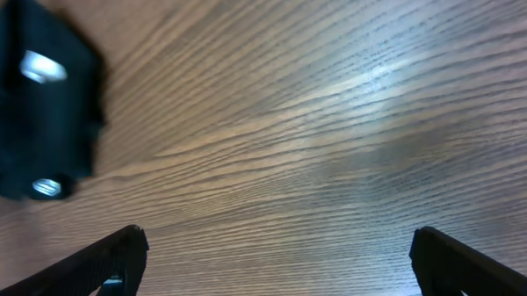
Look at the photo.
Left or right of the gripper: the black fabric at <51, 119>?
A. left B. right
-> A.
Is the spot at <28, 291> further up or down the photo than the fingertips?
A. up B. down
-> B.
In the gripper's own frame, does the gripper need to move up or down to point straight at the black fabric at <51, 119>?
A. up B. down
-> B.
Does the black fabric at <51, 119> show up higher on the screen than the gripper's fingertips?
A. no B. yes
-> B.
